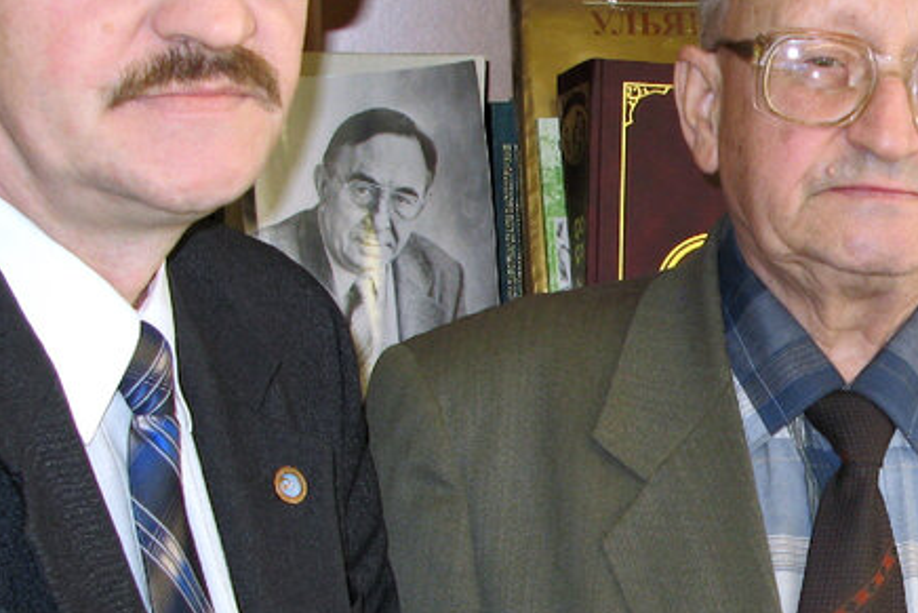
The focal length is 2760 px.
Q: What's the distance from my viewpoint to the book at x=586, y=30? Give it in mm. Reply in plain English.
A: Around 1439mm.
Q: What's the camera depth reading for the black and white portrait photo at x=384, y=192? Give it in mm. Reply in plain English.
A: The depth is 1437mm.
Q: the depth at the point at x=394, y=523? Give it in mm. Reply in plain English.
A: Maybe 1108mm.
Q: From where this photo was taken, how far away is the point at x=832, y=64? Give it in mm. Reply in plain English.
A: 1139mm, roughly.
Q: Given 400mm, is the point at x=74, y=108 nearer the camera than that?
A: no
Q: From where this photo was taken, how far away is the point at x=36, y=171? Give it in mm. Reply in plain English.
A: Looks like 997mm.
